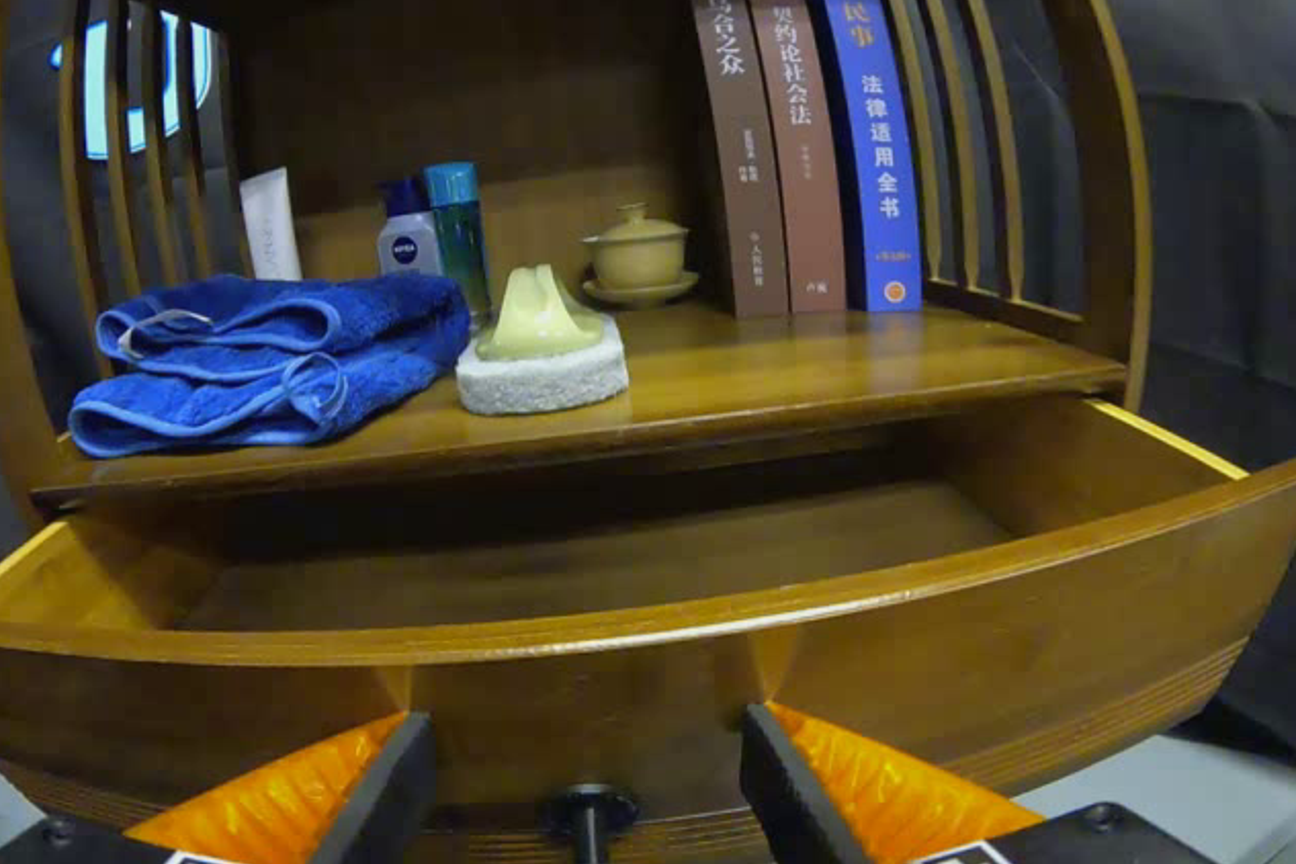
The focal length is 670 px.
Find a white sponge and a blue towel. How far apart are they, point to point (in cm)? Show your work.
White sponge: at (508, 387), depth ≈ 26.3 cm
Blue towel: at (271, 361), depth ≈ 27.8 cm
Difference in the image plane ≈ 11.3 cm
Depth difference = 27.8 − 26.3 = 1.5 cm
Distance = √(difference in the image plane² + depth difference²) = √(11.3² + 1.5²) = 11.4 cm
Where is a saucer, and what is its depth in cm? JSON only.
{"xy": [672, 289], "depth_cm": 46.5}
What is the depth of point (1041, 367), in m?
0.245
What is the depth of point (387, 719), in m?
0.133
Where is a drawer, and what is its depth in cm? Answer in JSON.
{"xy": [981, 582], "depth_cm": 12.9}
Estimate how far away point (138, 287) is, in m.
0.337
